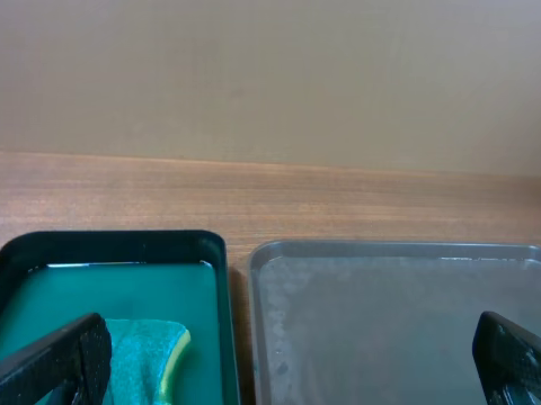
To point right at the sponge at column 150, row 342, I need to shift ten centimetres left and twelve centimetres down.
Moving straight along its axis, the tool tip reaches the level of the sponge at column 150, row 342 after eleven centimetres.
